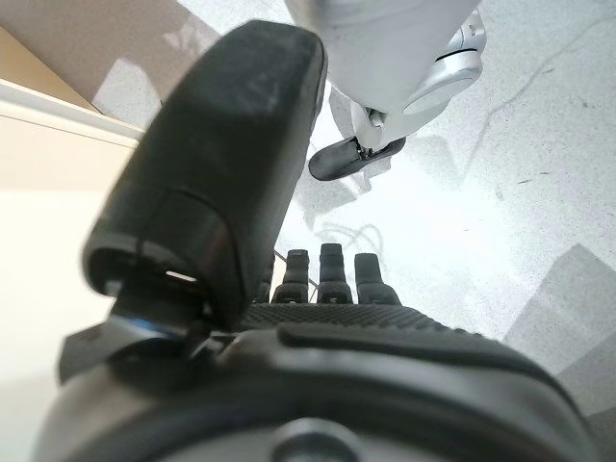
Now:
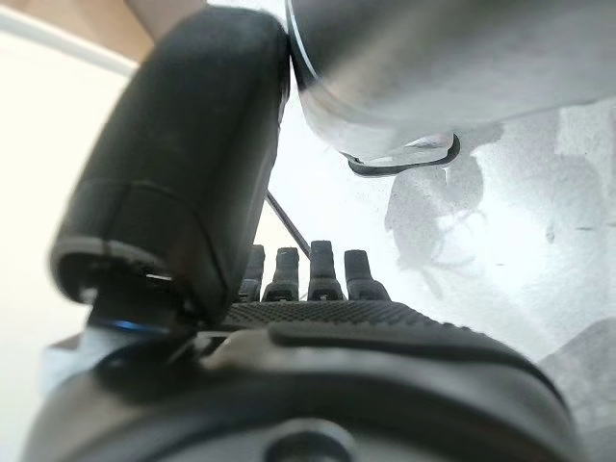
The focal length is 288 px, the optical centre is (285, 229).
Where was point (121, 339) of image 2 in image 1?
moved
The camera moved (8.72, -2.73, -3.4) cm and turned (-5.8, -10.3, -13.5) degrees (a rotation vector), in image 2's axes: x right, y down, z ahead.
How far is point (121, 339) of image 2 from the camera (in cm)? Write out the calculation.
Same point in image 1: it moved, so can't triangulate
Depth by eye ~ 5.0 cm
